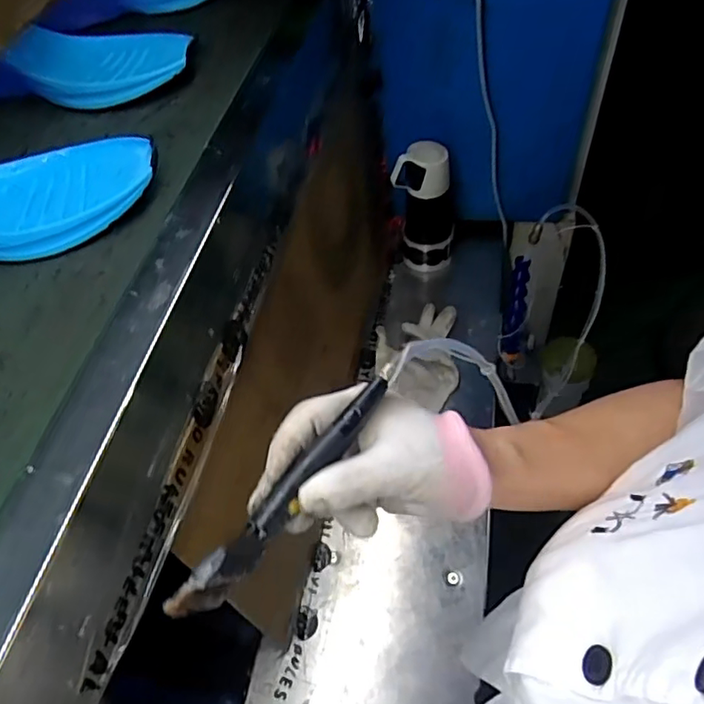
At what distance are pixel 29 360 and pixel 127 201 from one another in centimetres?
13.3

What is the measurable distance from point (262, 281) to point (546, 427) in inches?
10.71

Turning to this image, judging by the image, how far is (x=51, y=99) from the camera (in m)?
0.55

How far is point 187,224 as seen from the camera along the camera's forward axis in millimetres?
422

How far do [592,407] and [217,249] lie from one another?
1.04m

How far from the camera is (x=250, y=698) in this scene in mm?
599

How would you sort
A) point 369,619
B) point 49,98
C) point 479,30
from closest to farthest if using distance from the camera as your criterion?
point 49,98 → point 369,619 → point 479,30

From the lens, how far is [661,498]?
28.0 centimetres

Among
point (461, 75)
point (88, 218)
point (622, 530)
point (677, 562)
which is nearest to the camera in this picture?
point (677, 562)

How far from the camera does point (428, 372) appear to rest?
0.81 m

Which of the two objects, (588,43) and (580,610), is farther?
(588,43)

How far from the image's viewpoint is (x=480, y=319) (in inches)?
34.66

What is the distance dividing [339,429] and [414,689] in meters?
0.42

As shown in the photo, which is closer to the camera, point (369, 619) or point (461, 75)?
point (369, 619)

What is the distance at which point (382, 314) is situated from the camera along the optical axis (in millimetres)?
907

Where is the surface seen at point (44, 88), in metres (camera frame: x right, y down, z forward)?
(-0.289, -0.248, 0.541)

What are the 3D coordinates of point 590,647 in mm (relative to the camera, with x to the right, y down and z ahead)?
(114, 141, 275)

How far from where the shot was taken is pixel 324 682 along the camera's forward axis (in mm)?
602

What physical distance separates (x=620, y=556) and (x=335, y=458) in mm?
146

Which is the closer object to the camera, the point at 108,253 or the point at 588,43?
the point at 108,253

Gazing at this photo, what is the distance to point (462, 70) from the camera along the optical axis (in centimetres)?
87.5

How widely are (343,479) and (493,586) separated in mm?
459

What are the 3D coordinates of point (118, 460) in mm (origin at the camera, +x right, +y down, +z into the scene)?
(-318, 148, 786)
